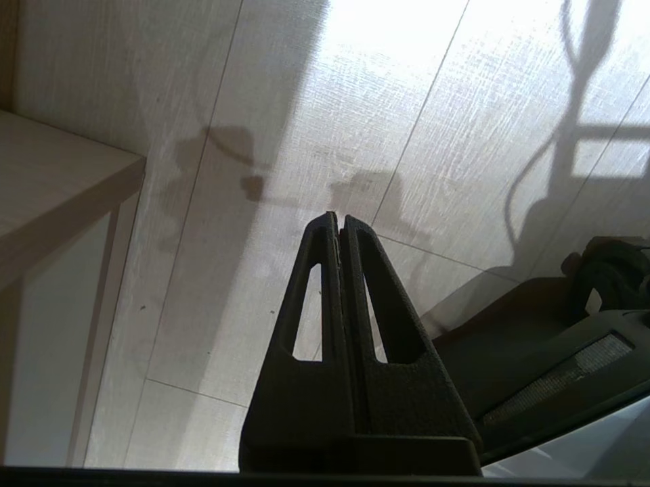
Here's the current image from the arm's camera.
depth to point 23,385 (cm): 46
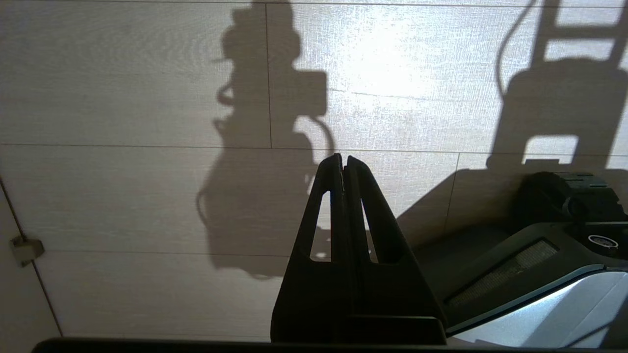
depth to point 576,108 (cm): 43
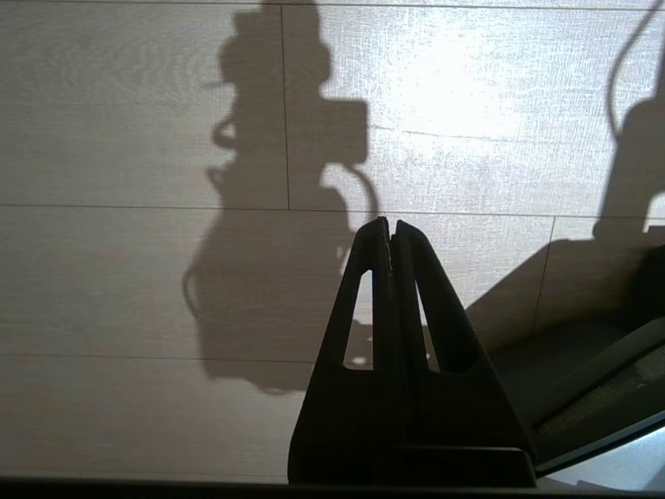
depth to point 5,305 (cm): 54
